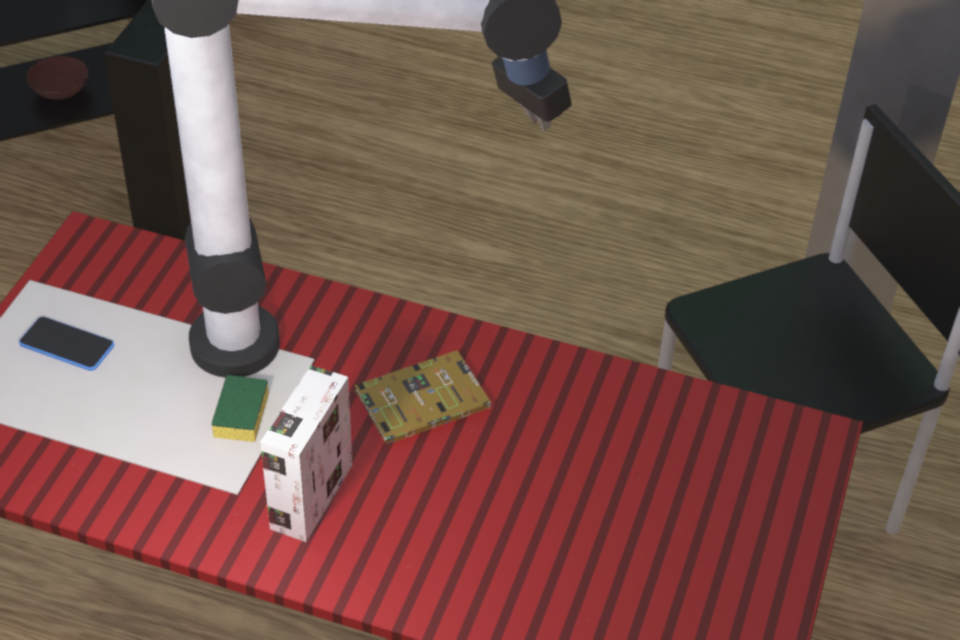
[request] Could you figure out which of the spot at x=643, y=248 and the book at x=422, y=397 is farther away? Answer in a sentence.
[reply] When the spot at x=643, y=248 and the book at x=422, y=397 are compared by camera distance, the farther is the spot at x=643, y=248.
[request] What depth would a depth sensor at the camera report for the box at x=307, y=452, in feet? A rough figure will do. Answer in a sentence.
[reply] Looking through the camera, the box at x=307, y=452 is about 7 feet away.
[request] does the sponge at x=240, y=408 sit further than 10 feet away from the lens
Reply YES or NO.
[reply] NO
